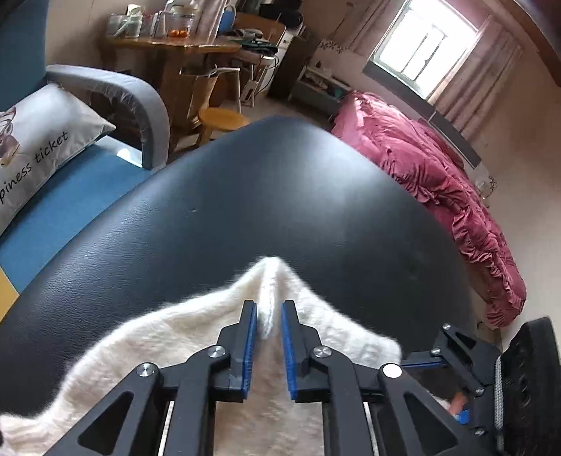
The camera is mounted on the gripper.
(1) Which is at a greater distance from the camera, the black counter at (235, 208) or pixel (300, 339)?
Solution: Looks like the black counter at (235, 208).
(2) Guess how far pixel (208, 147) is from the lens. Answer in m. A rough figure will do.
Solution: The camera is 0.26m from pixel (208, 147).
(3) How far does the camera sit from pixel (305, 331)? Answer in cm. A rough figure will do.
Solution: Estimated at 9cm.
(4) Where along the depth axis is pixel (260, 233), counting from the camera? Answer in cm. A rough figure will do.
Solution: 20cm or so.
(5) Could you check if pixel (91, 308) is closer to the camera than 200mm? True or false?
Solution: true
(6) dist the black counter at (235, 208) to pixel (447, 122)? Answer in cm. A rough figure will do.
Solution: The distance is about 297cm.
